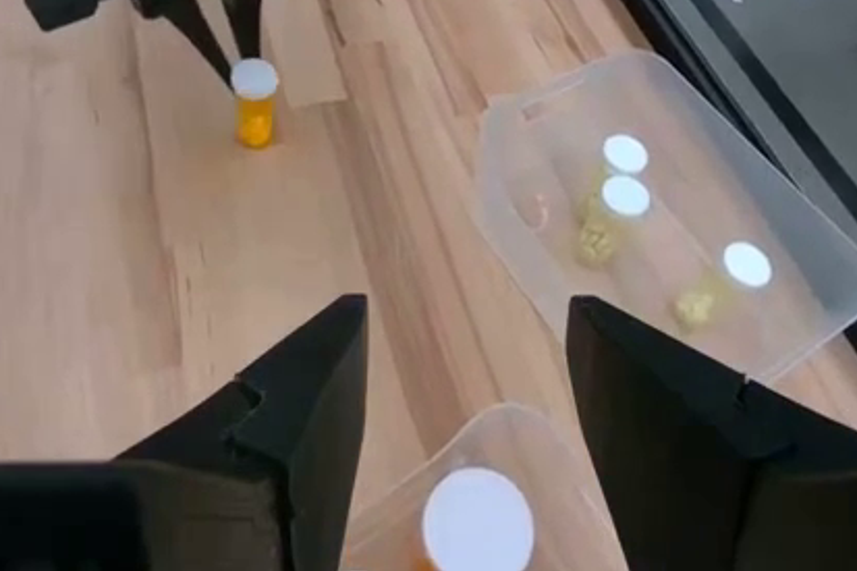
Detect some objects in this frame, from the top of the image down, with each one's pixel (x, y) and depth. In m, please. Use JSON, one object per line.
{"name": "clear bottle with white cap", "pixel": [621, 154], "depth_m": 0.388}
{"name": "clear bottle with white cap", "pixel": [623, 202], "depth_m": 0.370}
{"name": "clear bottle with white cap", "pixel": [743, 266], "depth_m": 0.356}

